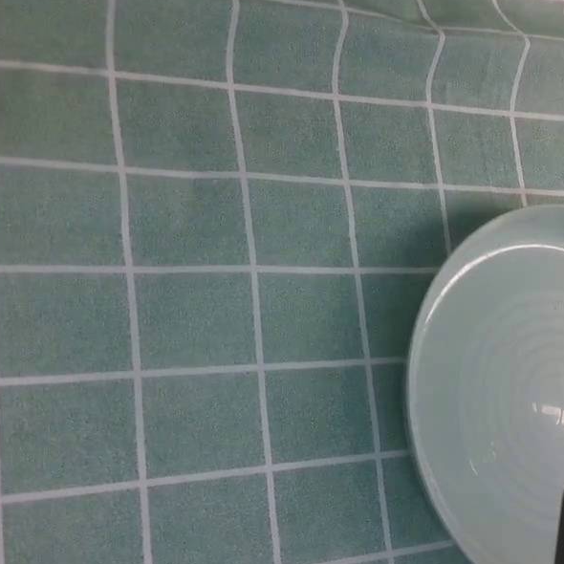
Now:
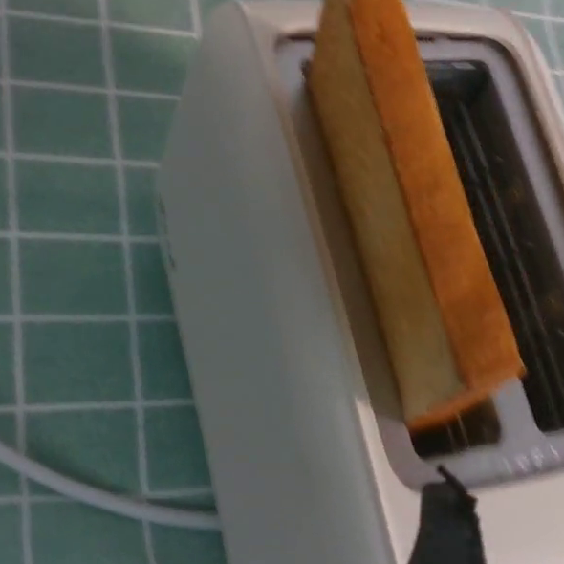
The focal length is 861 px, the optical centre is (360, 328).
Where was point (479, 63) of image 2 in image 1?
out of view
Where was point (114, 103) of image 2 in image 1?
out of view
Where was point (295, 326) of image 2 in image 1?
out of view
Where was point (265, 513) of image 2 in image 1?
out of view
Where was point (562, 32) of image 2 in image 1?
out of view
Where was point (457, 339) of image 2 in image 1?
out of view
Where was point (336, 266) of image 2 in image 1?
out of view
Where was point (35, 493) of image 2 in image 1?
out of view
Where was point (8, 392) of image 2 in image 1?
out of view
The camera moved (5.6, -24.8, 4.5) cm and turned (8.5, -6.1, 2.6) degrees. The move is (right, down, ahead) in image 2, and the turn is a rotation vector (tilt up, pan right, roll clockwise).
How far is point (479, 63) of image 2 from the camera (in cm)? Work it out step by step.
In image 1: out of view, so can't triangulate
Estimated depth ≈ 30.5 cm
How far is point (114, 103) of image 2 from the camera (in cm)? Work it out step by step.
In image 1: out of view, so can't triangulate
Estimated depth ≈ 43.7 cm
